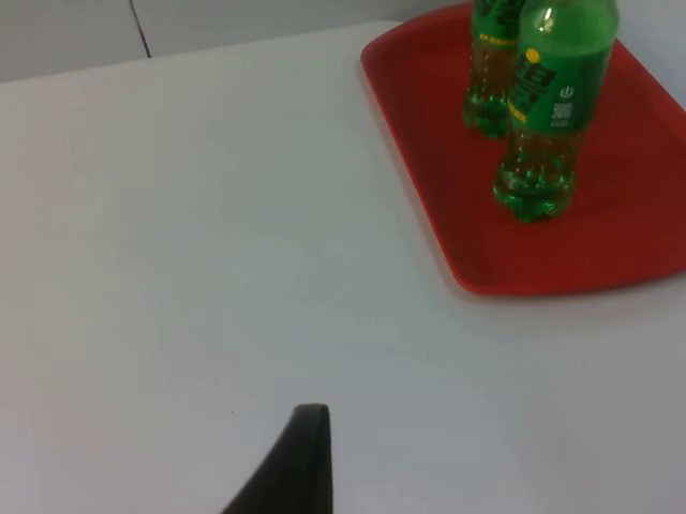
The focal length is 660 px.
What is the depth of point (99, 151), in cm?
63.2
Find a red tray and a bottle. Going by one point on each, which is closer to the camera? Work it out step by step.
Red tray: at (620, 236), depth ≈ 51.9 cm
Bottle: at (568, 36), depth ≈ 41.1 cm
Comparison: 41.1 < 51.9
Closer: bottle
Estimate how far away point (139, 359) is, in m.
0.478
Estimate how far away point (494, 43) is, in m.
0.525
